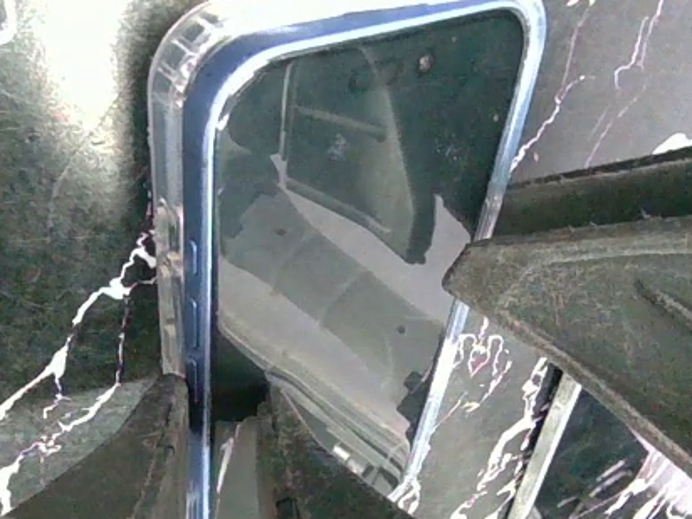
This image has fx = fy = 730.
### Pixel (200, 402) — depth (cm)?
13.7 cm.

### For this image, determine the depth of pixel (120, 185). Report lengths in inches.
4.8 in.

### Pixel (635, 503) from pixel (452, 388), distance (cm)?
21.4 cm.

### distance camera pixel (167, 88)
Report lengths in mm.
109 mm.

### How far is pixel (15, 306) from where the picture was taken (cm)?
12.2 cm.

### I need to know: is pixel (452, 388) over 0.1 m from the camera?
Yes.

